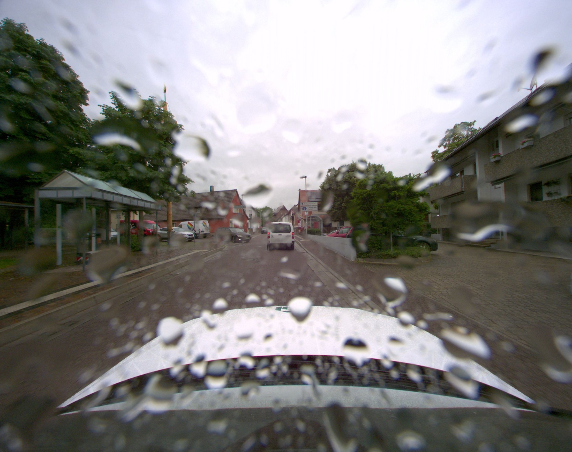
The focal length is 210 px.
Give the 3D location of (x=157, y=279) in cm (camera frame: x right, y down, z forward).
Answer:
(-399, 164, 644)

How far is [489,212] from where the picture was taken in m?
13.1

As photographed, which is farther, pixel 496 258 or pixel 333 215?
pixel 333 215

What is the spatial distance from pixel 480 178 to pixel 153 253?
21916 mm

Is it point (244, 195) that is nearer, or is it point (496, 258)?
point (496, 258)

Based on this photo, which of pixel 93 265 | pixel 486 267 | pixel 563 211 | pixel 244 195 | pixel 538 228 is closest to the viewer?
pixel 486 267

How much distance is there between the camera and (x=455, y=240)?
66.9 ft

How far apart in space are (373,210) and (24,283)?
10.5 meters

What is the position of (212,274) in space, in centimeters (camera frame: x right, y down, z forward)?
(-247, 156, 682)

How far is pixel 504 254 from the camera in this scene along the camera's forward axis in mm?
10057

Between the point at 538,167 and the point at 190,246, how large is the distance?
19.3 metres

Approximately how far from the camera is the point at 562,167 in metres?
10.2

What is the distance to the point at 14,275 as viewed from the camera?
20.6ft

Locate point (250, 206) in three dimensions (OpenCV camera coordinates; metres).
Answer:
(-10.01, -4.48, 53.97)

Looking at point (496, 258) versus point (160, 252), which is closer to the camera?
point (496, 258)

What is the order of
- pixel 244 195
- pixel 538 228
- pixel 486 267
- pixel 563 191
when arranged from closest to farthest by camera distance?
pixel 486 267, pixel 563 191, pixel 538 228, pixel 244 195

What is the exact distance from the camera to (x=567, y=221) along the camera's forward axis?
849cm

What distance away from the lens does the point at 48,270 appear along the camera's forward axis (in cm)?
680

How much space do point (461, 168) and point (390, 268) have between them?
59.0 ft

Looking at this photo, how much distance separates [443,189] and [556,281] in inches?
649

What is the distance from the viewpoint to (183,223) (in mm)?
30661

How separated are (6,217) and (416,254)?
74.1 feet

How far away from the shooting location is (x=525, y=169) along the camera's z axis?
1051 cm
